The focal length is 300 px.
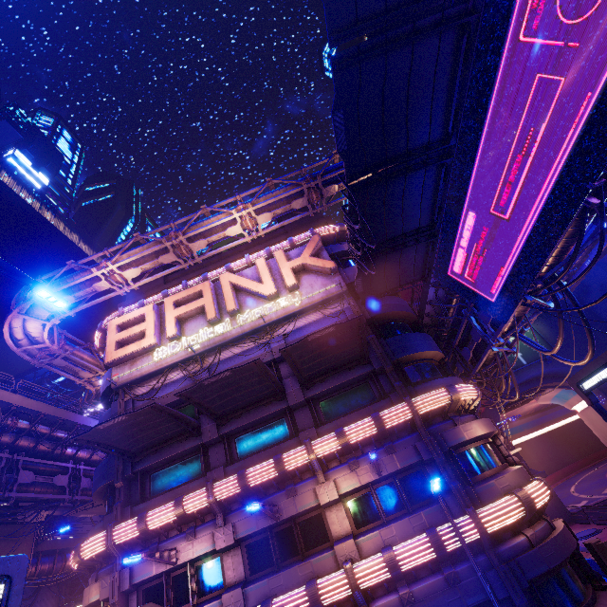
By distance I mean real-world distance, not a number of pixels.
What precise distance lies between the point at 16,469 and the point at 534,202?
3203 cm

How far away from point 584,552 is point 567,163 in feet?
79.4

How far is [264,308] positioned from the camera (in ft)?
62.5

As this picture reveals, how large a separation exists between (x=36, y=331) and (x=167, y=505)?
17696mm

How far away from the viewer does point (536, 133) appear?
29.1 feet

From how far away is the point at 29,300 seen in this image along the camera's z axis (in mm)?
20062

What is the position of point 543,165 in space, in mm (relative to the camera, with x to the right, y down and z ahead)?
(7309, -4195, 9227)

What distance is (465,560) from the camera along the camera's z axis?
1164 centimetres

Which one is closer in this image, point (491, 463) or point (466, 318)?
point (491, 463)

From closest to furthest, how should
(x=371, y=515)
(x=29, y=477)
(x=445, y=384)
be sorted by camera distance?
(x=371, y=515) → (x=445, y=384) → (x=29, y=477)

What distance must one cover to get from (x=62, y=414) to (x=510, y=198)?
30.0m

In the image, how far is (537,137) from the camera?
8.91 metres

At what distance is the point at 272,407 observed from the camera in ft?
54.2

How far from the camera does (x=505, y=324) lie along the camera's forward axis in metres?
15.0

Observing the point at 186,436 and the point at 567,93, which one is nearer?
the point at 567,93

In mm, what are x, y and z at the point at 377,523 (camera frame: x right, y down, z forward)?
(3190, 9529, 13172)

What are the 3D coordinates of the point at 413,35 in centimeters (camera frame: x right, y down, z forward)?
(317, -769, 871)

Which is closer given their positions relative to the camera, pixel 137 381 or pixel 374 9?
pixel 374 9

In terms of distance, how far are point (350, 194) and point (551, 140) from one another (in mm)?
6276

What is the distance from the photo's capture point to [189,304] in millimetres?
19766

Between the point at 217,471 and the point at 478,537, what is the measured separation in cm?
1148

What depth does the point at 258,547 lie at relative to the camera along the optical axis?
13.8 meters

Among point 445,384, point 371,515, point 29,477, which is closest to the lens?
point 371,515
